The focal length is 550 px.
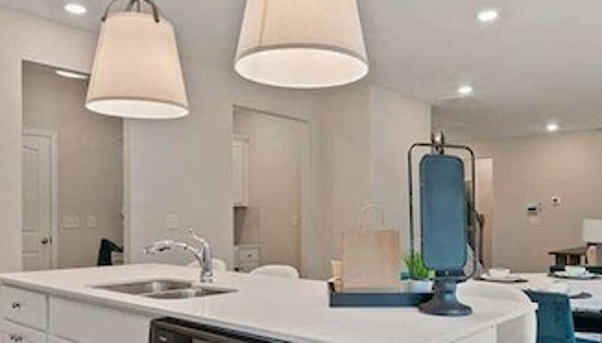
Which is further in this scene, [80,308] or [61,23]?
[61,23]

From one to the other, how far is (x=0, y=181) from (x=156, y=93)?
2.10 metres

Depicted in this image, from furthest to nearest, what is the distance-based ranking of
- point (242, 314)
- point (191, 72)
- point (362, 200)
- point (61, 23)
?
1. point (362, 200)
2. point (191, 72)
3. point (61, 23)
4. point (242, 314)

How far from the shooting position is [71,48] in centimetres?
435

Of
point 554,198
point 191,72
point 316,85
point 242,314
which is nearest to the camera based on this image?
point 242,314

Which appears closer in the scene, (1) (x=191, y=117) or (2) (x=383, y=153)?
(1) (x=191, y=117)

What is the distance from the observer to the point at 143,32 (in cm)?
252

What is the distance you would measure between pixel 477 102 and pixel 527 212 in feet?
10.9

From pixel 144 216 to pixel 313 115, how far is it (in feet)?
8.30

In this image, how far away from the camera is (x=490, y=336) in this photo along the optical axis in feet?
5.45

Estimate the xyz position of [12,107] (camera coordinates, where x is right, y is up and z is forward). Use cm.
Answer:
(-203, 43, 402)

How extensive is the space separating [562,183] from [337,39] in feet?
27.3

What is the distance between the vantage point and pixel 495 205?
31.3 ft

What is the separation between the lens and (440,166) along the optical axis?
67.5 inches

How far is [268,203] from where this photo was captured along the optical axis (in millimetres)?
7304

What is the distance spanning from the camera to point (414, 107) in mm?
6620

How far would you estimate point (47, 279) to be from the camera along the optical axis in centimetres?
263

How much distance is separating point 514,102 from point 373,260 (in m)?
5.47

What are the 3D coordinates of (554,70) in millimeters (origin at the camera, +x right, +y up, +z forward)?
(2468, 964, 5274)

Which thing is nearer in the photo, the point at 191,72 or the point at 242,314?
the point at 242,314

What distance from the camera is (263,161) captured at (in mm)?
7373

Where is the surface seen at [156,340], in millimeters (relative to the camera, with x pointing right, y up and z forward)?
(-479, -564, 1795)

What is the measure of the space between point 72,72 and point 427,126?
419 cm
